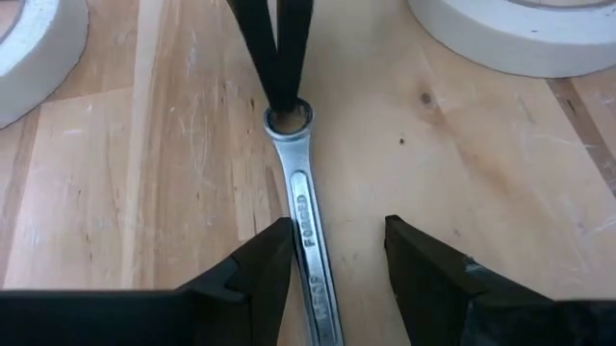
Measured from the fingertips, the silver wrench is 35 mm away.
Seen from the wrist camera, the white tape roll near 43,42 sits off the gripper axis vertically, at 61 mm up.
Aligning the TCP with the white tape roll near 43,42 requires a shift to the left.
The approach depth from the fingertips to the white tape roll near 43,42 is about 27 mm.
